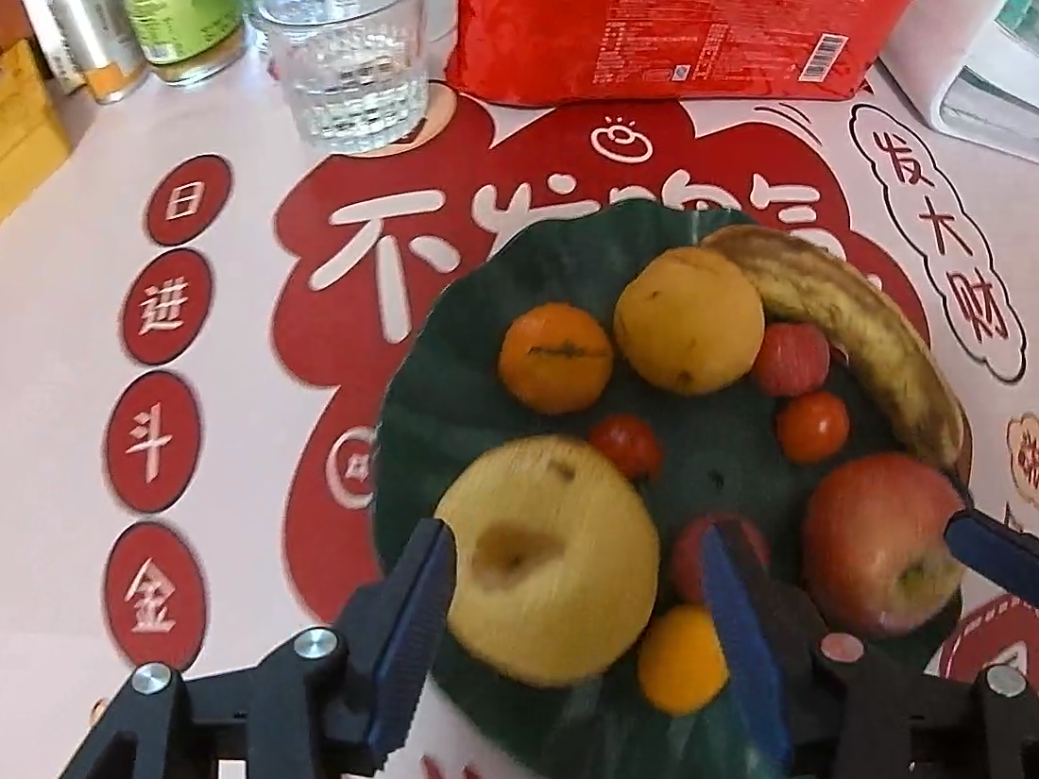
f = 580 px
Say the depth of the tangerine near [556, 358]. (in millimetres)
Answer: 196 mm.
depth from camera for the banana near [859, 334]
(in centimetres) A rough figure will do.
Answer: 21 cm.
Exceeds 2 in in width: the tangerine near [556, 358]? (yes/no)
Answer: No.
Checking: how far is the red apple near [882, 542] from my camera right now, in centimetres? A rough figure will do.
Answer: 17 cm.
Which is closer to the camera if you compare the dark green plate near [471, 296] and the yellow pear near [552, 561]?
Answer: The yellow pear.
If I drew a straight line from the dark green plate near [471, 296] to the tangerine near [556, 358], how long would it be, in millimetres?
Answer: 45 mm.
